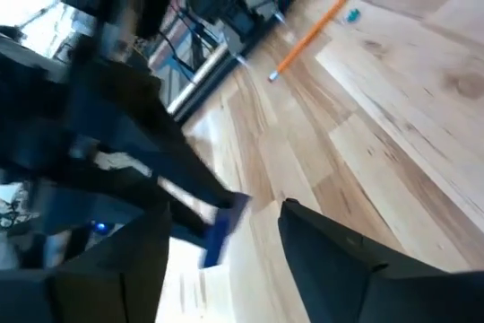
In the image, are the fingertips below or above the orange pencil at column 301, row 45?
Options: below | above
below
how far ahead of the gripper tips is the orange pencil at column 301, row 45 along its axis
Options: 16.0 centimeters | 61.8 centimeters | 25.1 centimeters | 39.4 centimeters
39.4 centimeters
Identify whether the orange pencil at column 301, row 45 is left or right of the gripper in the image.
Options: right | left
right
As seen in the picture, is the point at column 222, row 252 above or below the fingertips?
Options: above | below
below
